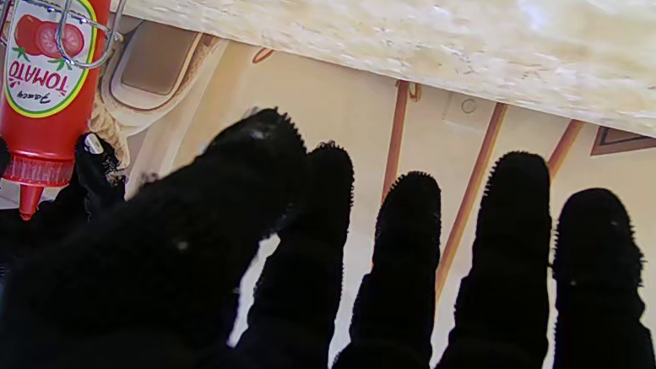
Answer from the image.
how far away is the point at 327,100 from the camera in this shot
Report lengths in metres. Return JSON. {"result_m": 0.518}
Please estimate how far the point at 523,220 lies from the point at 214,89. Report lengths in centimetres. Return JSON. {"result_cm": 49.8}
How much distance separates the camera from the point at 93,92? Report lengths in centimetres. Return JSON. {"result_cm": 29.1}
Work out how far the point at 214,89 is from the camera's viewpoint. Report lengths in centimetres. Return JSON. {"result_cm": 56.2}
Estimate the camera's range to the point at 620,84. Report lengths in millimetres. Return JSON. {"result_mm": 282}
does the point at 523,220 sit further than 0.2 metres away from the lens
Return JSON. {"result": false}
